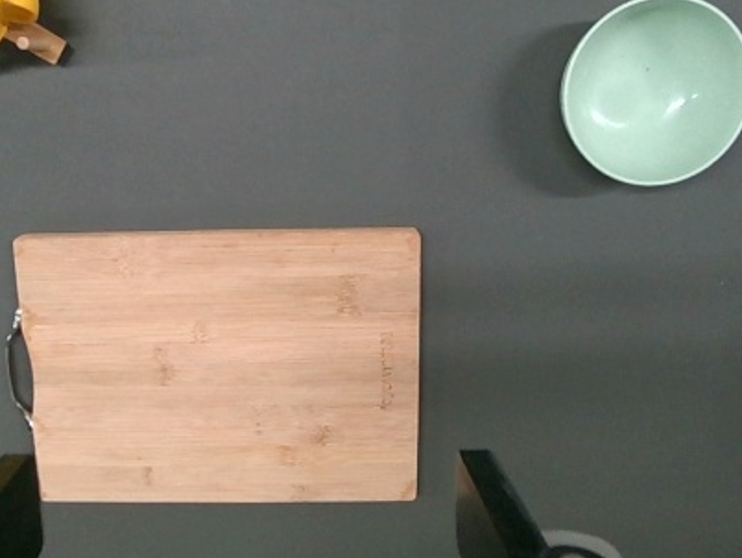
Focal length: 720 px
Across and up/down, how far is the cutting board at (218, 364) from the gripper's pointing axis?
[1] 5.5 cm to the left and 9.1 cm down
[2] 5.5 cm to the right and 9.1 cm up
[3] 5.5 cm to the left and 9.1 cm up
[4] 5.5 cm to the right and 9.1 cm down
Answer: [1]
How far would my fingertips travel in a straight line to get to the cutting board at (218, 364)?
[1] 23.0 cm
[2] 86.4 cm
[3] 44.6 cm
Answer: [3]
